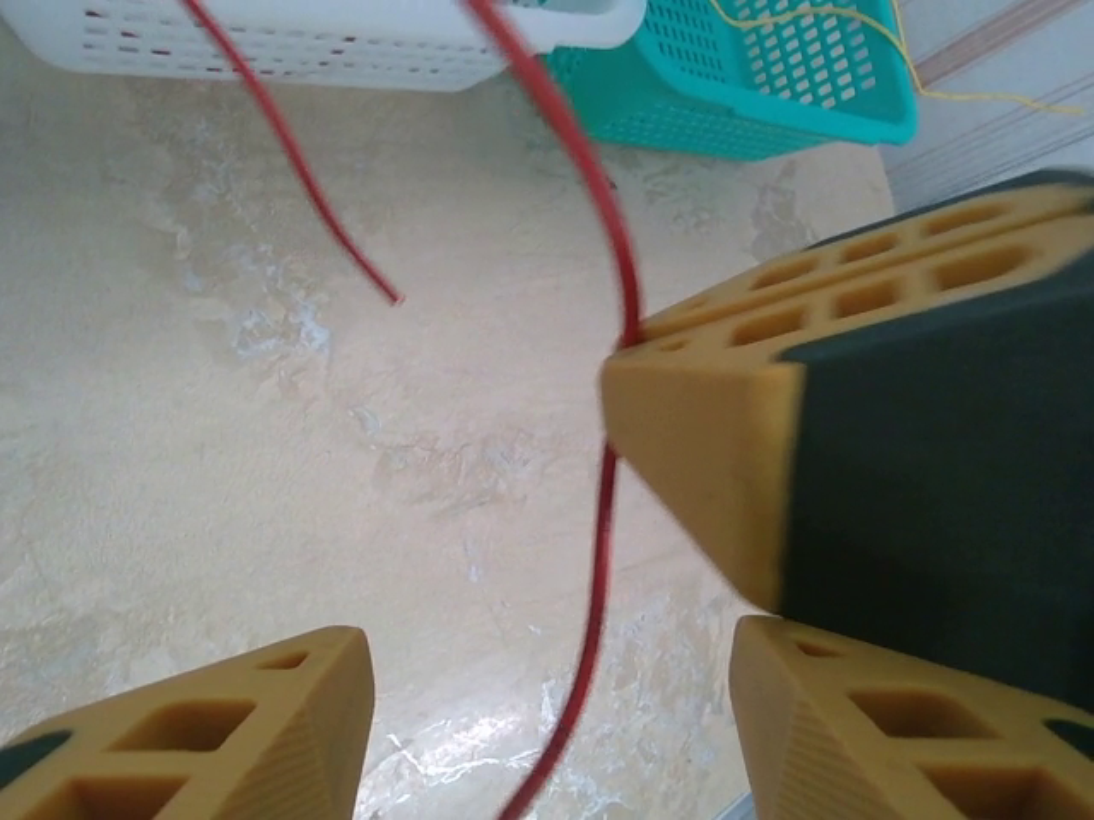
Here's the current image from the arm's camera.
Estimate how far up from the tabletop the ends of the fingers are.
20.7 centimetres
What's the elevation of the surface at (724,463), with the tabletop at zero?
23.3 centimetres
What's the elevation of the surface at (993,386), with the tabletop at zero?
26.2 centimetres
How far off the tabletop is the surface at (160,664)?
0.0 centimetres
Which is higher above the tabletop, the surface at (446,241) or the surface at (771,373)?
The surface at (771,373)
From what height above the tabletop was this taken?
28.9 centimetres
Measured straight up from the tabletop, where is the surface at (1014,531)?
25.9 centimetres
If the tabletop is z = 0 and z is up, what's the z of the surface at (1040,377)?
26.6 centimetres
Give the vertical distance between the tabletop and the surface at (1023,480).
26.1 centimetres
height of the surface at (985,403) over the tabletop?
26.1 centimetres
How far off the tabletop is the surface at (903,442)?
25.3 centimetres
